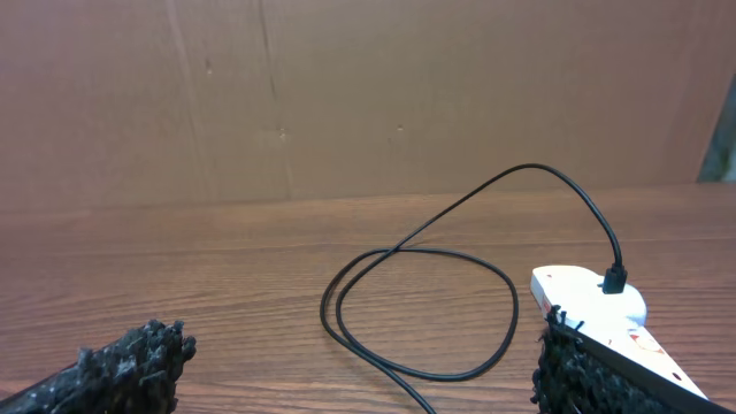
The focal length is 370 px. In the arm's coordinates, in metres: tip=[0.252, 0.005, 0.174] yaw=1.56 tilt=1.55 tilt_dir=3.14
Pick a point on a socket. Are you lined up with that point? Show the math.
Socket: pixel (598, 316)
Going straight down, the gripper lands: below the picture
Error right in the picture ≈ 0.165 m
Error up in the picture ≈ 0.147 m
Picture right, in the arm's axes = (cos(yaw), sin(yaw)) = (cos(1.56), sin(1.56)) = (0.011, 1.000)
Picture up, in the arm's axes = (-sin(yaw), cos(yaw)) = (-1.000, 0.011)
Move = error right × picture right + error up × picture up = 0.165 × (0.011, 1.000) + 0.147 × (-1.000, 0.011) = (-0.145, 0.167) m
Goal = tip + move = (0.252, 0.005) + (-0.145, 0.167) = (0.107, 0.172) m
Length of the move = √((-0.145)² + 0.167²) = 0.221 m
Lined up (within 0.02 m)? 0.221 ≥ 0.02, so no
